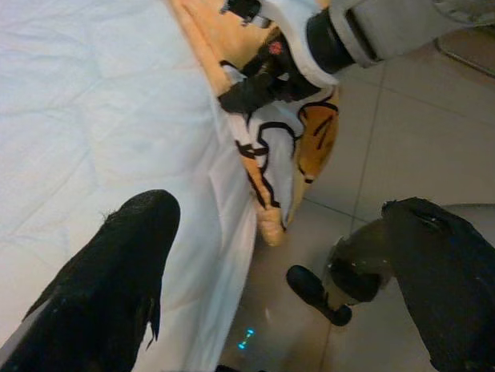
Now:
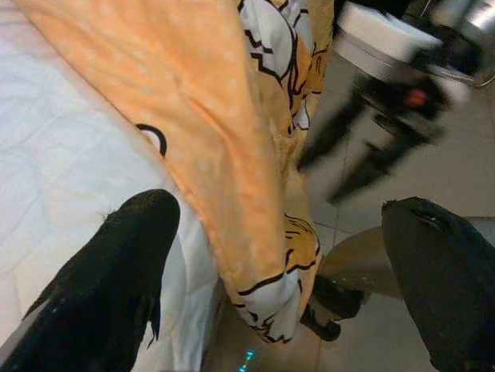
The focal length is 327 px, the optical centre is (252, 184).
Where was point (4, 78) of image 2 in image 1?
[55, 39]
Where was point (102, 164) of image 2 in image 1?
[146, 128]
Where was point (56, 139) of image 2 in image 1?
[103, 101]
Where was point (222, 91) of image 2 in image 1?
hidden
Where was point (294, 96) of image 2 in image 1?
hidden
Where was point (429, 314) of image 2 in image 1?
on the gripper
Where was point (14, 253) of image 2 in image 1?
[64, 205]
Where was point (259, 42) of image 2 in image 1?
hidden
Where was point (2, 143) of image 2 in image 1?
[53, 100]
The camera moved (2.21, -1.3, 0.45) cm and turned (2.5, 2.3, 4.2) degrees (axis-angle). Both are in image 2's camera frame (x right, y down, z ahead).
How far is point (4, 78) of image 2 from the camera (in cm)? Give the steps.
Same point in image 1: (55, 39)
Lens distortion: small
Without the rotation = (55, 39) rotated by (-2.5, -2.3, -4.2) degrees = (31, 68)
Parallax in x = 31 - 4 = 27 px
Pixels from centre = 31 - 252 = -221 px
Depth = (focal length × move right - pixels from centre × move ahead) / parallax = (327 × 2.21 - (-221) × 0.45) / 27 = (722.67 - (-99.45)) / 27 = 822.12 / 27 = 30.4 cm
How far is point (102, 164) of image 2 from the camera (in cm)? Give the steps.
Same point in image 1: (146, 128)
Lens distortion: small
Without the rotation = (146, 128) rotated by (-2.5, -2.3, -4.2) degrees = (129, 150)
Parallax in x = 129 - 102 = 27 px
Pixels from centre = 129 - 252 = -123 px
Depth = (focal length × move right - pixels from centre × move ahead) / parallax = (327 × 2.21 - (-123) × 0.45) / 27 = (722.67 - (-55.35)) / 27 = 778.02 / 27 = 28.8 cm
